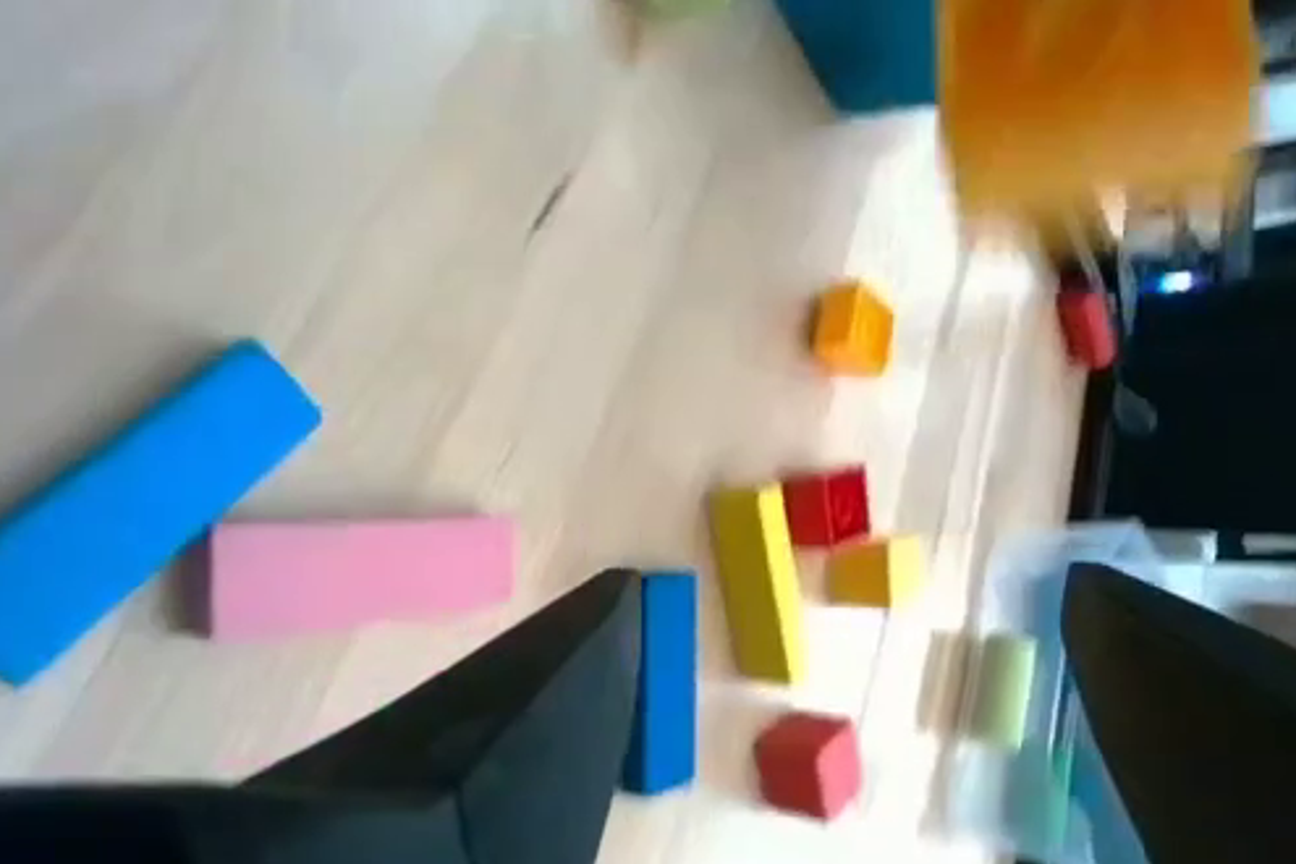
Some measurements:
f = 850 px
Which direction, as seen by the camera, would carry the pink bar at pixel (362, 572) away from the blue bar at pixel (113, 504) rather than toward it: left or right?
right

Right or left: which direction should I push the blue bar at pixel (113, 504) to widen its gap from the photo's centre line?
left

